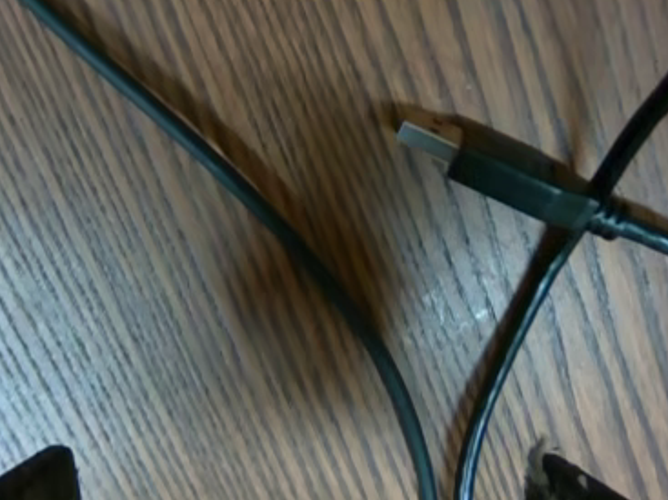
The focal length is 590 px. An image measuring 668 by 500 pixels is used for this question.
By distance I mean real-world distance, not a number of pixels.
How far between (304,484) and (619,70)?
0.120 metres

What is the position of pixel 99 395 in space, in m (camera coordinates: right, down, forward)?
(-0.056, 0.035, 0.136)

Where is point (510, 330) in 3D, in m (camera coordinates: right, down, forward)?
(0.041, 0.019, 0.139)

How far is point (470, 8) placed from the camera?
12.5 cm

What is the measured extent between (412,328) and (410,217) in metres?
0.026

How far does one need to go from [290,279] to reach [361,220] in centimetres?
2.1

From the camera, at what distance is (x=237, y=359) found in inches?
5.40

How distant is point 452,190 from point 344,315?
0.037m

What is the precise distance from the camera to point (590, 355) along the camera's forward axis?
143 mm

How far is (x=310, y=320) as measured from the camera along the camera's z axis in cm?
13.6

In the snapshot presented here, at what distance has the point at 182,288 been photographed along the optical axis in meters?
0.133

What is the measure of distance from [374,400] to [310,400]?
0.015 m

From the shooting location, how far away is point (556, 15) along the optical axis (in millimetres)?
126

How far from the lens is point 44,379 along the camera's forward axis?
0.134m

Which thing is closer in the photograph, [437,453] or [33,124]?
[33,124]

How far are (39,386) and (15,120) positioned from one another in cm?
6.1

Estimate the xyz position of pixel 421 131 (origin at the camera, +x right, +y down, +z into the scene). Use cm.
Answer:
(1.7, -2.3, 11.8)

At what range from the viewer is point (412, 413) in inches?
5.56

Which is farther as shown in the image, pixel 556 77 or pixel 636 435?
pixel 636 435

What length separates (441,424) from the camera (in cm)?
14.4
